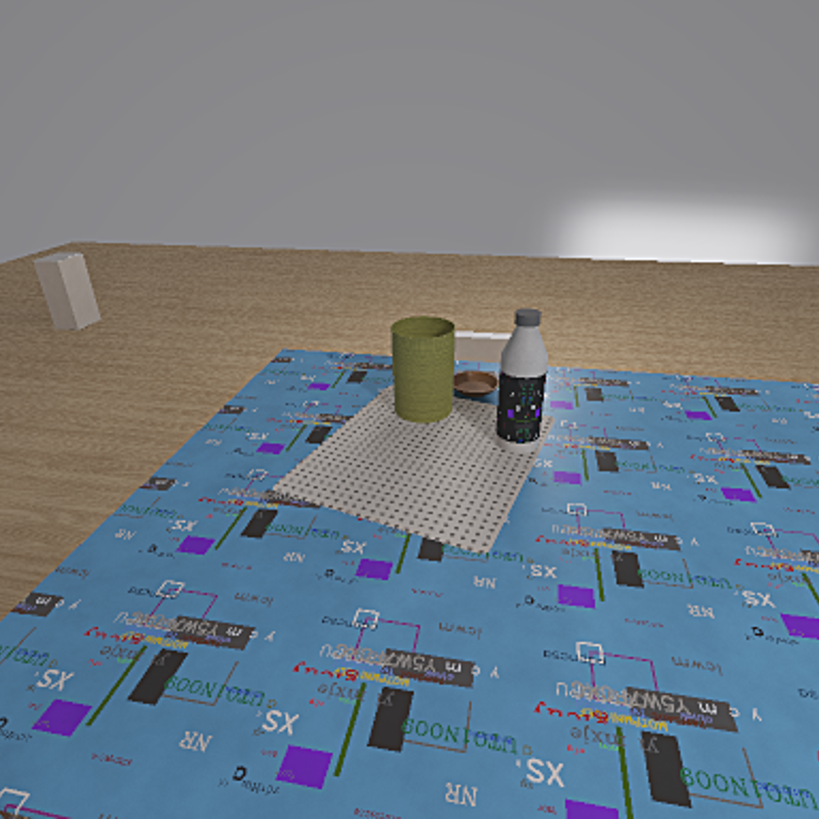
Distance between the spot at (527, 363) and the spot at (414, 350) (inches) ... 6.1
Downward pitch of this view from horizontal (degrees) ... 28
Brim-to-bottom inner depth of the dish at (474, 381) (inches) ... 0.5
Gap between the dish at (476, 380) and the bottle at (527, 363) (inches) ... 3.6
